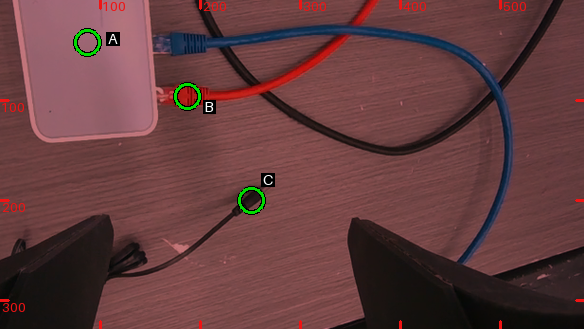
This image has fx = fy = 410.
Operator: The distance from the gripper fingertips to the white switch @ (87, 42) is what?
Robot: 5.5 inches
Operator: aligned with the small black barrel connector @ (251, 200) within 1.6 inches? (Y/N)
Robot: N
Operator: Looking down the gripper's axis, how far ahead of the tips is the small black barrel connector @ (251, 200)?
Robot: 3.3 inches
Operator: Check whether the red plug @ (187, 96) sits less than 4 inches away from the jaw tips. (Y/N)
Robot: N
